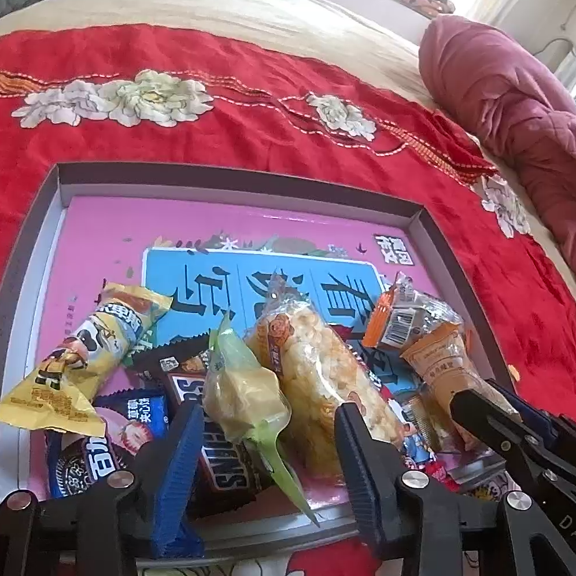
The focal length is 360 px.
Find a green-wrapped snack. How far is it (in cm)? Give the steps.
Position in the image: (245, 397)
Endpoints: (236, 445), (288, 403)
Size in pixels = sqrt((288 - 236)^2 + (445 - 403)^2) = 67 px
Real size ≈ 2.6 cm
Distance from the camera = focal length * real size / size in pixels = 360 * 2.6 / 67 = 14.0 cm
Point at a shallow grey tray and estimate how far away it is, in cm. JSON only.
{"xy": [19, 327], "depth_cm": 15.0}
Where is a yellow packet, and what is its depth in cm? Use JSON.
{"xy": [95, 350], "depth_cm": 12.2}
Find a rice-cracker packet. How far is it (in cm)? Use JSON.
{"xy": [320, 379], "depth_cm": 14.2}
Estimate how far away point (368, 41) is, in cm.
78.4
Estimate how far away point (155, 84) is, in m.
0.311
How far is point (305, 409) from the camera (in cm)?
14.2
